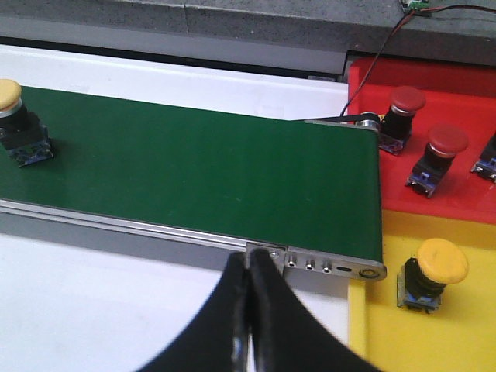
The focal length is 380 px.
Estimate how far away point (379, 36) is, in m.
0.481
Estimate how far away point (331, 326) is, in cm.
33.7
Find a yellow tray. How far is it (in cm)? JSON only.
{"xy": [452, 339], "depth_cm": 32.6}
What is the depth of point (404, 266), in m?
0.344
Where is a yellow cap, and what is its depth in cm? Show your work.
Location: (442, 261)
Opposite edges: (418, 261), (467, 261)
Apparent size = 467 - 418 = 49 px
Actual size ≈ 3.6 cm
Distance = focal length · actual size / apparent size = 380 · 3.6 / 49 = 27.9 cm
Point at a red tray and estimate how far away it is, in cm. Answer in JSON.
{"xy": [460, 92], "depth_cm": 52.5}
